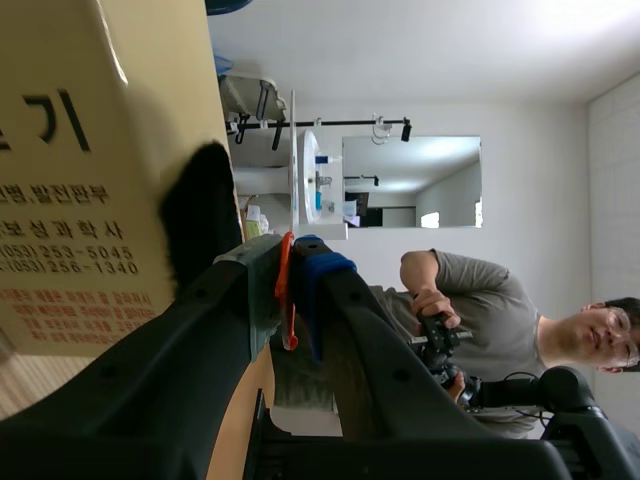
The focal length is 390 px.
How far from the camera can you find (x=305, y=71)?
2073mm

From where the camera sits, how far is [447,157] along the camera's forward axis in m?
2.731

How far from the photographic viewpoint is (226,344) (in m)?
0.088

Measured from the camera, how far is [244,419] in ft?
2.129

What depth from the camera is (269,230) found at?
2406mm

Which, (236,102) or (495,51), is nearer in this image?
(495,51)

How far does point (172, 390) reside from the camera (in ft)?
0.219

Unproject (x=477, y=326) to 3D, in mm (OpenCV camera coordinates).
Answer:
(376, 221, 966)

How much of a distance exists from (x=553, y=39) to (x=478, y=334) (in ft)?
4.956

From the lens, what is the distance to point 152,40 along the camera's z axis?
139mm

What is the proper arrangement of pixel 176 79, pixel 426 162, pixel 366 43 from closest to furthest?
1. pixel 176 79
2. pixel 366 43
3. pixel 426 162

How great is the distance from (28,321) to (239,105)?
2290 millimetres

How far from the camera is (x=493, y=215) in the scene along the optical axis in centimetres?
244.5

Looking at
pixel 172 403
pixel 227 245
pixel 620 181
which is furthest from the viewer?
pixel 620 181

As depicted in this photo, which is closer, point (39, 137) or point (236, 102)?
point (39, 137)

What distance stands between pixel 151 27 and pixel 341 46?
74.44 inches

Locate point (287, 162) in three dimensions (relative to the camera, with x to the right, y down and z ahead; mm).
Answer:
(-244, -476, 2485)

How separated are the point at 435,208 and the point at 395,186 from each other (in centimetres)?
36.3

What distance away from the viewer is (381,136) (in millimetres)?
2346

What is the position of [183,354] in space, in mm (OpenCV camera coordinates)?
(-26, 21, 71)

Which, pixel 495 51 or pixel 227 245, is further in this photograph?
pixel 495 51

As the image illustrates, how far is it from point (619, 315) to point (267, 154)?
2036mm

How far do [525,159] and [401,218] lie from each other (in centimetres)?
94.2
